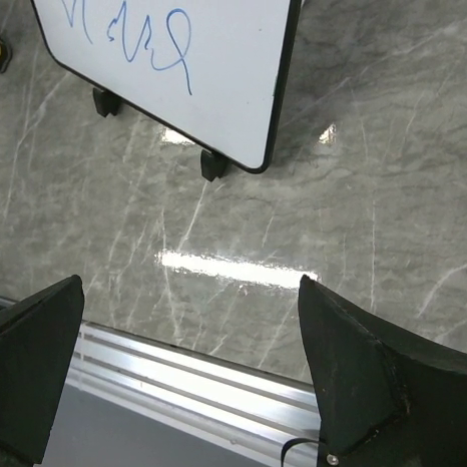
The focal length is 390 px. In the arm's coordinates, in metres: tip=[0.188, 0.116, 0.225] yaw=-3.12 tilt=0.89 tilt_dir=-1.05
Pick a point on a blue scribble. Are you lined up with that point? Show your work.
Blue scribble: at (146, 30)
Where the gripper would land if lowered straight down: (330, 233)
Error right in the picture ≈ -0.131 m
Error up in the picture ≈ 0.164 m
Picture right, in the arm's axes = (cos(yaw), sin(yaw)) = (cos(-3.12), sin(-3.12)) = (-1.000, -0.022)
Picture up, in the arm's axes = (-sin(yaw), cos(yaw)) = (0.022, -1.000)
Move = error right × picture right + error up × picture up = -0.131 × (-1.000, -0.022) + 0.164 × (0.022, -1.000) = (0.135, -0.161) m
Goal = tip + move = (0.188, 0.116) + (0.135, -0.161) = (0.323, -0.045) m
Length of the move = √(0.135² + (-0.161)²) = 0.210 m
Lined up (within 0.02 m)? 0.210 ≥ 0.02, so no
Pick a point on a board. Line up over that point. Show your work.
Board: at (199, 64)
Where the gripper would land if lowered straight down: (330, 233)
Error right in the picture ≈ -0.085 m
Error up in the picture ≈ 0.132 m
Picture right, in the arm's axes = (cos(yaw), sin(yaw)) = (cos(-3.12), sin(-3.12)) = (-1.000, -0.022)
Picture up, in the arm's axes = (-sin(yaw), cos(yaw)) = (0.022, -1.000)
Move = error right × picture right + error up × picture up = -0.085 × (-1.000, -0.022) + 0.132 × (0.022, -1.000) = (0.088, -0.130) m
Goal = tip + move = (0.188, 0.116) + (0.088, -0.130) = (0.276, -0.014) m
Length of the move = √(0.088² + (-0.130)²) = 0.157 m
Lined up before moving (within 0.02 m)? 0.157 ≥ 0.02, so no
